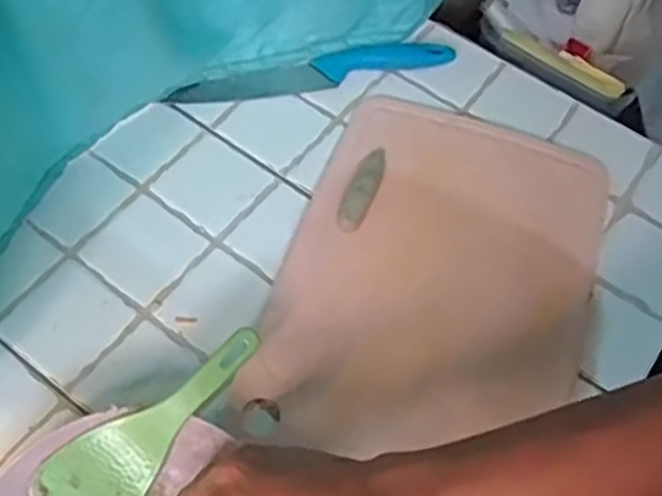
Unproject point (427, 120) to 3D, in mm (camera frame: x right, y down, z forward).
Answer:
(88, -117, 701)

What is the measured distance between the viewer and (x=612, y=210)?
0.68m

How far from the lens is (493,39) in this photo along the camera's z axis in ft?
2.60

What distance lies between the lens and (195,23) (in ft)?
1.92

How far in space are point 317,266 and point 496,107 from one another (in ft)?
0.78

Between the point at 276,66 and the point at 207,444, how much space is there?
0.36 meters

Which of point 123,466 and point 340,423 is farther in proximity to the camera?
point 340,423

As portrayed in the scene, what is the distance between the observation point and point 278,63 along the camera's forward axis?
71.8 centimetres

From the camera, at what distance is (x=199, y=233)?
0.63 m

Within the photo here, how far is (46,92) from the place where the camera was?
0.51m

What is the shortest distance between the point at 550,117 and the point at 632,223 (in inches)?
4.94

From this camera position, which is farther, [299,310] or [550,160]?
[550,160]

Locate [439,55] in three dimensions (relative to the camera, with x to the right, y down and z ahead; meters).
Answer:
(0.103, -0.182, 0.727)

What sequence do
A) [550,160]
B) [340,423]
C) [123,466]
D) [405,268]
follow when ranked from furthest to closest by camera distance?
[550,160] > [405,268] > [340,423] > [123,466]

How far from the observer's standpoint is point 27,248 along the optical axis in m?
0.61

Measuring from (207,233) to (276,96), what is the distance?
0.16 meters

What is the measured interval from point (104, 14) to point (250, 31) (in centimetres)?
23.0

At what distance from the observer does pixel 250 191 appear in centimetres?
65.5

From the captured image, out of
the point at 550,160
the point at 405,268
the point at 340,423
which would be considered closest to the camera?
the point at 340,423

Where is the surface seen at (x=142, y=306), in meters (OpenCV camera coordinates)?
(-0.147, 0.045, 0.598)

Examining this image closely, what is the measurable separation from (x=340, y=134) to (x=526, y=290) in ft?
0.70

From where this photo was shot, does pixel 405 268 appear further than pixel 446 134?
No

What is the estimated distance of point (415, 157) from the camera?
0.68 metres
